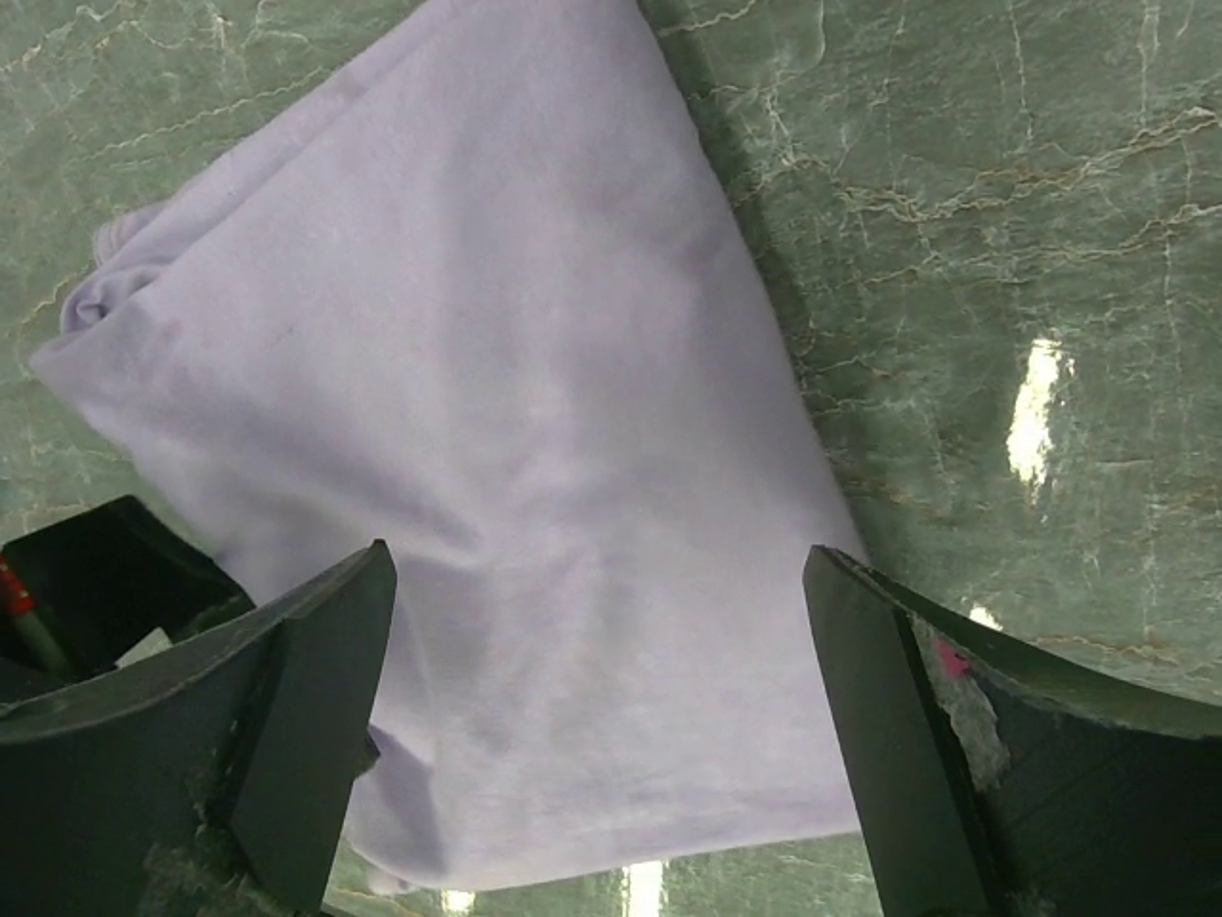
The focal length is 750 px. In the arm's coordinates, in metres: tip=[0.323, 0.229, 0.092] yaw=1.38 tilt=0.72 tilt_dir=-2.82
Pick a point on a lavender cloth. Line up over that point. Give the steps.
Lavender cloth: pixel (451, 319)
Where the gripper would land: (688, 483)
Gap right in the image ≈ -0.071 m
Gap up in the image ≈ 0.043 m
Image right, in the arm's axes = (cos(yaw), sin(yaw)) = (cos(1.38), sin(1.38)) = (0.190, 0.982)
Image up, in the arm's axes = (-sin(yaw), cos(yaw)) = (-0.982, 0.190)
Move = gap right · image right + gap up · image up = -0.071 · (0.190, 0.982) + 0.043 · (-0.982, 0.190) = (-0.056, -0.062) m
Target = tip + move = (0.323, 0.229) + (-0.056, -0.062) = (0.267, 0.167) m
Distance to move = √((-0.056)² + (-0.062)²) = 0.084 m
Lined up before the move (within 0.02 m)? 0.084 ≥ 0.02, so no
